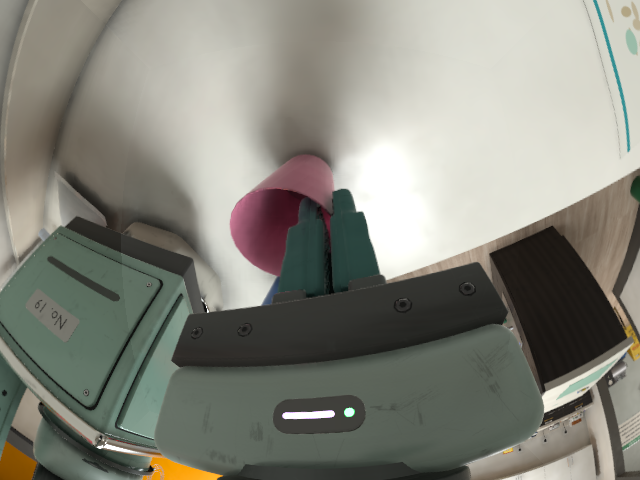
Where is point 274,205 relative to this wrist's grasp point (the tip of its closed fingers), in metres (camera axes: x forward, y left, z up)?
(0.042, 0.042, 0.010)

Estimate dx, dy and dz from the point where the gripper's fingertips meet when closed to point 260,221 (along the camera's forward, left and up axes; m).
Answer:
(0.024, 0.048, -0.003)

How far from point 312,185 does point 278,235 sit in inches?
2.39

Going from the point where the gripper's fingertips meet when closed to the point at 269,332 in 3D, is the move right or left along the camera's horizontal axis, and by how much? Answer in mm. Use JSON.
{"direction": "left", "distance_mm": 20}

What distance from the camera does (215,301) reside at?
1.020ft

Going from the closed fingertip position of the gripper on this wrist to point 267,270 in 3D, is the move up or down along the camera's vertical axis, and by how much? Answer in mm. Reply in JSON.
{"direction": "down", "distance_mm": 37}

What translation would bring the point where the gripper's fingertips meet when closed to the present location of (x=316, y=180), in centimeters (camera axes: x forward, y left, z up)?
(-0.5, 0.8, 1.9)

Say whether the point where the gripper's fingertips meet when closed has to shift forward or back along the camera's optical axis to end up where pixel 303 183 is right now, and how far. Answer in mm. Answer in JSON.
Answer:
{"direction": "back", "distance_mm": 19}

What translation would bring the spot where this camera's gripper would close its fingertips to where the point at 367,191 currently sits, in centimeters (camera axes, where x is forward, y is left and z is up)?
(6.1, -3.5, 2.5)

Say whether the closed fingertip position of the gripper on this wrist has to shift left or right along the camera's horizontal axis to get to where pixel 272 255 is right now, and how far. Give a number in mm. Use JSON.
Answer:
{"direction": "left", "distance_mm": 39}

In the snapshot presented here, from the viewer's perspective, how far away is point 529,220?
0.202 m

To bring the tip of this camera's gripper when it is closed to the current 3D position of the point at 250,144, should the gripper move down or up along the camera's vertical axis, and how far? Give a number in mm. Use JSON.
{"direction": "up", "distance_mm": 65}

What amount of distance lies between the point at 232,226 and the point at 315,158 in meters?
0.084

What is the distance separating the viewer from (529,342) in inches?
30.68

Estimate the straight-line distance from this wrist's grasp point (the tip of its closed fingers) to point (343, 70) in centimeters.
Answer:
10.7

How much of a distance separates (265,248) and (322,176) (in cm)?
6.2

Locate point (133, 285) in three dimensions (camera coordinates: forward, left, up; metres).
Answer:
(0.171, 0.157, -0.038)

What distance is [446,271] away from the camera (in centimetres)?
6.3

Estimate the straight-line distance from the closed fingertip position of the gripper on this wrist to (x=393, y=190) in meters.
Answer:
0.085

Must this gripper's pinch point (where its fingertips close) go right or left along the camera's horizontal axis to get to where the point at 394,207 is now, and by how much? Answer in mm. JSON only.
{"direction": "right", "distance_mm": 61}
